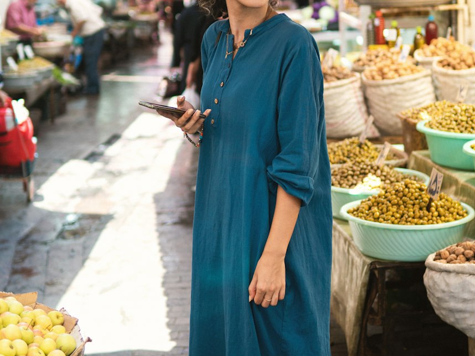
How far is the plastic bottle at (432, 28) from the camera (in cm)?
743.8
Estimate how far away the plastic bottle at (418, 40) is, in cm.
742.2
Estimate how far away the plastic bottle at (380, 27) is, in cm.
769.9
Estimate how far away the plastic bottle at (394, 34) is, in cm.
765.2
